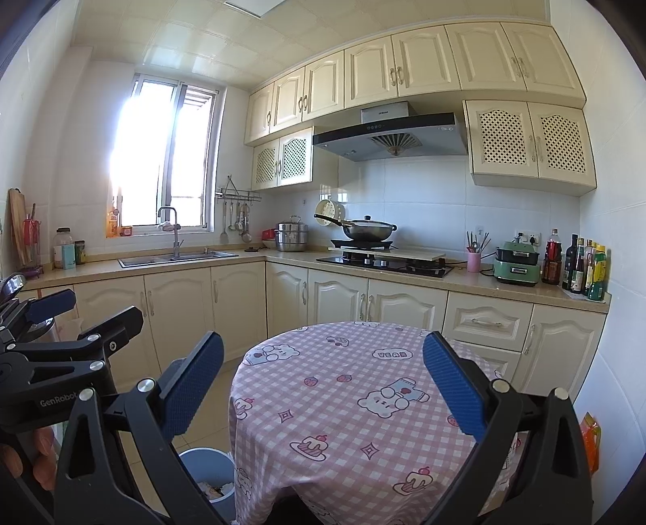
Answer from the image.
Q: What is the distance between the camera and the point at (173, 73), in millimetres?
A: 1366
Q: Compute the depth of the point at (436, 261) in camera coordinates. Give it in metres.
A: 1.297
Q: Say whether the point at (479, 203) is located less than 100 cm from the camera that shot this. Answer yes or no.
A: No.
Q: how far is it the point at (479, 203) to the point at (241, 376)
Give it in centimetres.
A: 156.1
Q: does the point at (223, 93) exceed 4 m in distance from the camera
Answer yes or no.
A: No.
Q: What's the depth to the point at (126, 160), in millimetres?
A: 1360
